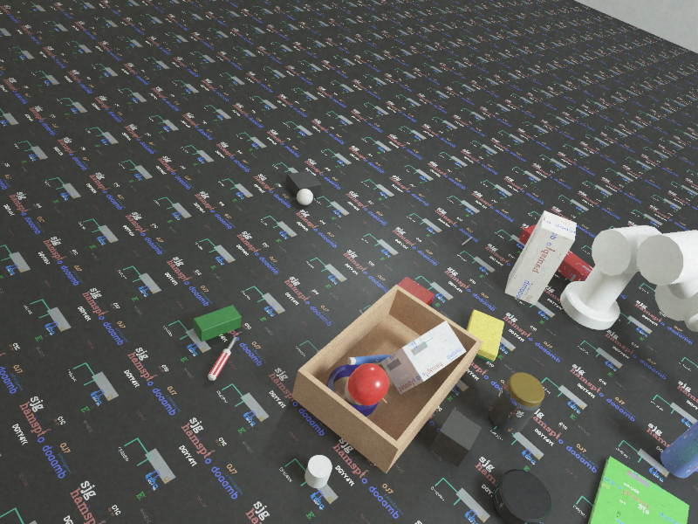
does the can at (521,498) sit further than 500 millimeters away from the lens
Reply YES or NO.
YES.
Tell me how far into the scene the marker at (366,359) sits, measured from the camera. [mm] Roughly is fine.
989 millimeters.
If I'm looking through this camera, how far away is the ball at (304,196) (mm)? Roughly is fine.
1324 millimeters.
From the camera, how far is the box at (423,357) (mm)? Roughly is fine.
931 millimeters.
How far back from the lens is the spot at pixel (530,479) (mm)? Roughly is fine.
872 millimeters.
